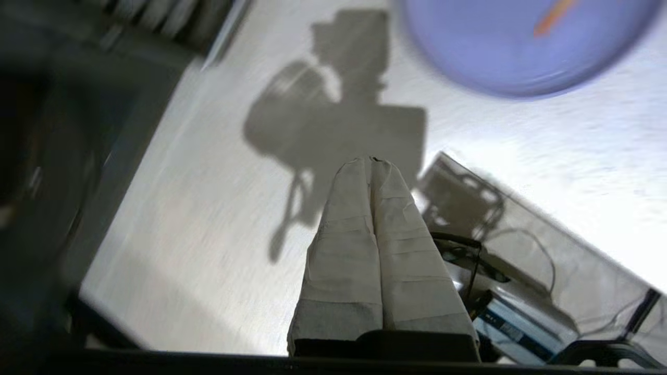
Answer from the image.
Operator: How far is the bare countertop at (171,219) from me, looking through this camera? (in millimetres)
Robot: About 370 mm.
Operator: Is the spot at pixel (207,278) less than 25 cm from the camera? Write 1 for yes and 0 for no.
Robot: 0
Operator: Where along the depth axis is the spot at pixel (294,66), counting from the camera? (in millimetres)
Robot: About 314 mm.
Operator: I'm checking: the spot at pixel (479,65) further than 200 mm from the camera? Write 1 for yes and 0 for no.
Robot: 1
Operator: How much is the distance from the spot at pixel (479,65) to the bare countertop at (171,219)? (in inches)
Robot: About 13.5 in.
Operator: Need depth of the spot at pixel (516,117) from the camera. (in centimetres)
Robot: About 29.3 cm.
